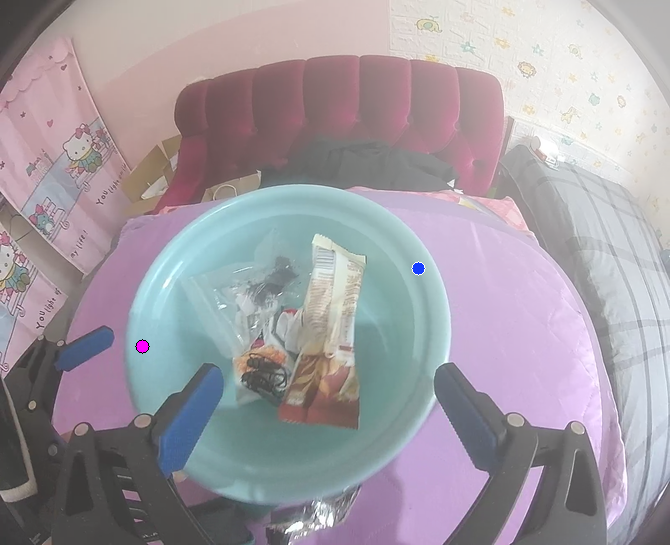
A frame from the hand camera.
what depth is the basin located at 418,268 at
192 mm.
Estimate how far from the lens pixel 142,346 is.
181 mm.
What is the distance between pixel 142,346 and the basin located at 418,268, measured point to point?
245 mm.
